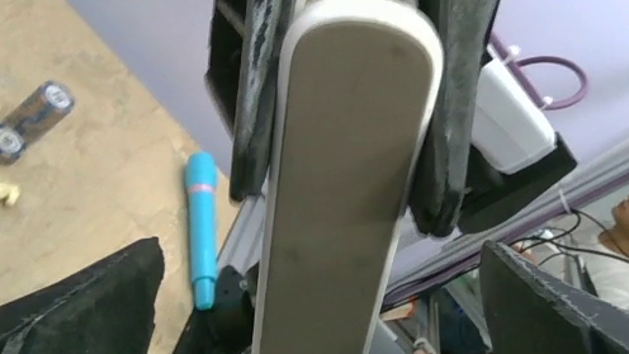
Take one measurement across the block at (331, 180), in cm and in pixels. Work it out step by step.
Physical size ≈ 2.7 cm
Endpoints: (271, 170), (407, 193)
Size in pixels = √((407 - 271)² + (193 - 170)²) = 138 px
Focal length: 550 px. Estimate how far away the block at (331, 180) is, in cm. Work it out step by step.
Distance = focal length · physical size / size in pixels = 550 · 2.7 / 138 = 10.8 cm
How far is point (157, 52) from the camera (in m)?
0.825
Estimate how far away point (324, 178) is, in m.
0.104
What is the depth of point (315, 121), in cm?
9.9
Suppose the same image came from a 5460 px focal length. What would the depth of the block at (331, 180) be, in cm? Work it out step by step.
Distance = focal length · physical size / size in pixels = 5460 · 2.7 / 138 = 106.8 cm
